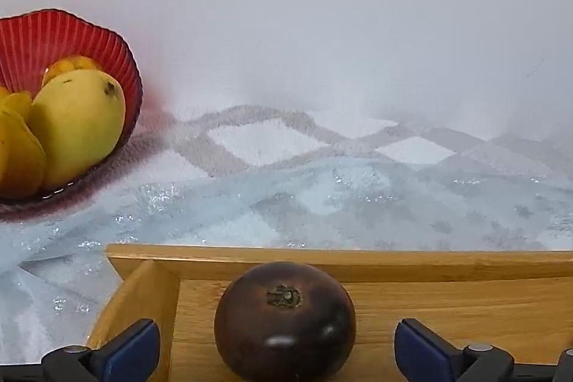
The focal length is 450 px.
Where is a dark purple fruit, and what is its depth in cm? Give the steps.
Location: (284, 318)
Endpoints: (215, 314), (354, 336)
Apparent size = √((354 − 215)² + (336 − 314)²) = 141 px
Real size ≈ 6.4 cm
Distance from the camera = focal length × real size ÷ apparent size = 450 × 6.4 ÷ 141 = 20.4 cm
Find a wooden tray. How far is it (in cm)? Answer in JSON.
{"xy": [530, 304], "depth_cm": 25.8}
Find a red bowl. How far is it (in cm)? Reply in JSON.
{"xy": [11, 52], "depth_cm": 37.0}
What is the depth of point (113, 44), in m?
0.385
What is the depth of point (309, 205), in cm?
34.3
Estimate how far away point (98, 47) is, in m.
0.384
